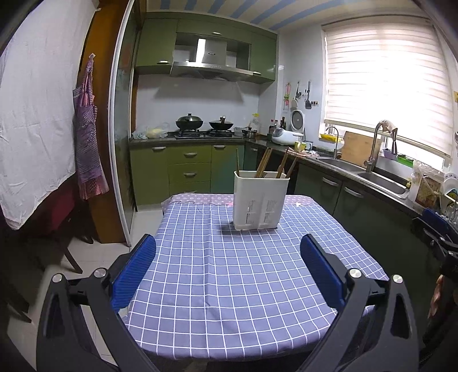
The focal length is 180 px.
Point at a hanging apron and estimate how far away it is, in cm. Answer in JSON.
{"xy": [87, 137], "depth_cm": 85.2}
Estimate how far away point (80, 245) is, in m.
1.15
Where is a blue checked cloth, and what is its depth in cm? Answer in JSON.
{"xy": [229, 275], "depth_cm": 33.7}
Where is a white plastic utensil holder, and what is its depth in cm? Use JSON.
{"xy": [260, 199], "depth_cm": 46.1}
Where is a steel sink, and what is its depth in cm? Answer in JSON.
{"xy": [372, 174], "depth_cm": 96.7}
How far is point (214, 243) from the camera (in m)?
0.43
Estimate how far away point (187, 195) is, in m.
0.69
